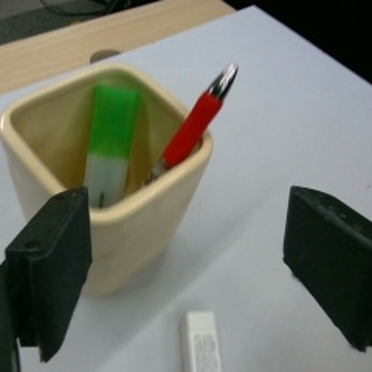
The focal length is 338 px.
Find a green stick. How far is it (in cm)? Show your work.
Pixel: (109, 140)
Edge pixels: (90, 144), (131, 151)
Size in pixels = sqrt((131 - 90)**2 + (151 - 144)**2) = 42 px
Real size ~ 2.4 cm
Distance from the camera = focal length * real size / size in pixels = 338 * 2.4 / 42 = 19.3 cm
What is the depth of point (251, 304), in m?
0.240
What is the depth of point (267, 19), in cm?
48.0
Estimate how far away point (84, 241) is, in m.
0.093
